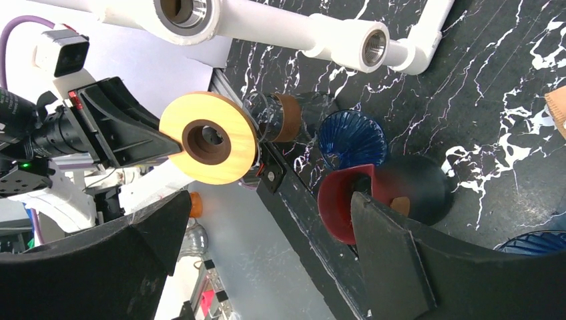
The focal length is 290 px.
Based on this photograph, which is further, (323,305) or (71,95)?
(323,305)

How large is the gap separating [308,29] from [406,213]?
0.626 feet

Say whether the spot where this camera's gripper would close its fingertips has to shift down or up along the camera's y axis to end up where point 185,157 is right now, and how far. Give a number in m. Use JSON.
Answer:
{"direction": "up", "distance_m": 0.025}

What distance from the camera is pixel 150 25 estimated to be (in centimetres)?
13.6

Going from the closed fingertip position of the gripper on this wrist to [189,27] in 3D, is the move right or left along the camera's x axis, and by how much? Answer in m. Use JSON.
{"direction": "left", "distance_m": 0.039}

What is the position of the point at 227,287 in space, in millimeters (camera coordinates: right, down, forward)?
(-160, 357, 830)

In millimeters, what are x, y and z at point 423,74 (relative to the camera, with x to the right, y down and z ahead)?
(165, -105, 340)

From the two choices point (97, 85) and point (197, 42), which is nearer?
point (197, 42)

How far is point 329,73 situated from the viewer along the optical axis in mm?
460

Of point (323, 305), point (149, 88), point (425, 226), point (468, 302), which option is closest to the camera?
point (468, 302)

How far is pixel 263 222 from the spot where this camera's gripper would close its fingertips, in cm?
51.2

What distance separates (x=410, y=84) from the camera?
35.3 cm

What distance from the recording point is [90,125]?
33.2 cm

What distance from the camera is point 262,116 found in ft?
1.284

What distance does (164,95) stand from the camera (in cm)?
76.6

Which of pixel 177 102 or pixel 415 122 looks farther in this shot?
pixel 415 122

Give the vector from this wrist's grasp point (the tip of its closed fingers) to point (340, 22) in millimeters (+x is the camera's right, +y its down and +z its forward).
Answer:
(52, -128, 77)

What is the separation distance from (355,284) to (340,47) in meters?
0.363

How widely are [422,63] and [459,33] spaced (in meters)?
0.049

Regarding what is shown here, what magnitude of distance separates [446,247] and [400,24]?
35.9 centimetres

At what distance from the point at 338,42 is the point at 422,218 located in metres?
0.200

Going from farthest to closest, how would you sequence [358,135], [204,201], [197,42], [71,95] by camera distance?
[204,201] > [358,135] > [71,95] > [197,42]

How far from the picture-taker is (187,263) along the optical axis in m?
1.033

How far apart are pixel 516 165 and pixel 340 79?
25.3 cm

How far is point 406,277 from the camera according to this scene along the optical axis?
8.4cm

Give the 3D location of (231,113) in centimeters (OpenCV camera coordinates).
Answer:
(-5.8, -5.6, 32.4)

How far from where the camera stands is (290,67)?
53.4 centimetres
